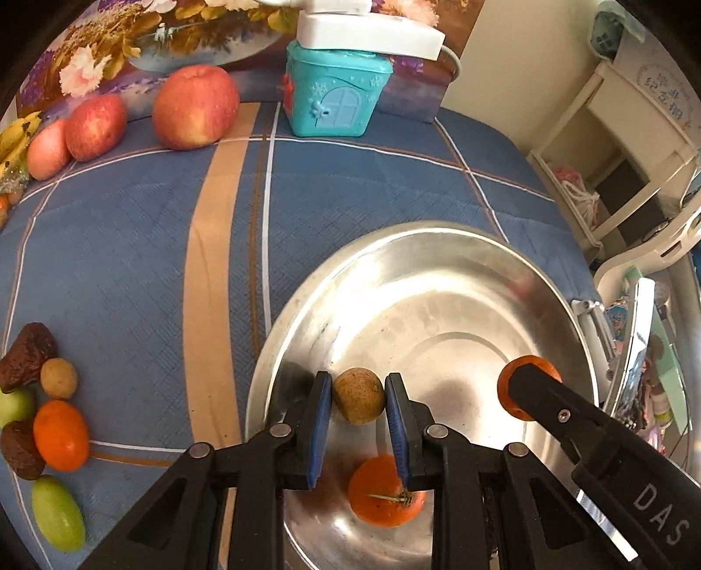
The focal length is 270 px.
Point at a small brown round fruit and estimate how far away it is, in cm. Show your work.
Position in the image: (358, 396)
Endpoints: (336, 407), (381, 384)
Apparent size = √((381 − 336)² + (407 − 384)²) = 51 px
True size ≈ 2.2 cm
Depth = focal length × true size ÷ apparent size = 270 × 2.2 ÷ 51 = 11.6 cm
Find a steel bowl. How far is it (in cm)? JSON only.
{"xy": [394, 245], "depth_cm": 13.6}
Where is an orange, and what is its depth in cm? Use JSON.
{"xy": [386, 490], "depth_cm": 9.3}
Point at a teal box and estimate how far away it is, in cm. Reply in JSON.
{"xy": [334, 99], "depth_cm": 16.8}
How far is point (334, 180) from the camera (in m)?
0.177
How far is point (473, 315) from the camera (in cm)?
16.6
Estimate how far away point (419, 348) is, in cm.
15.1
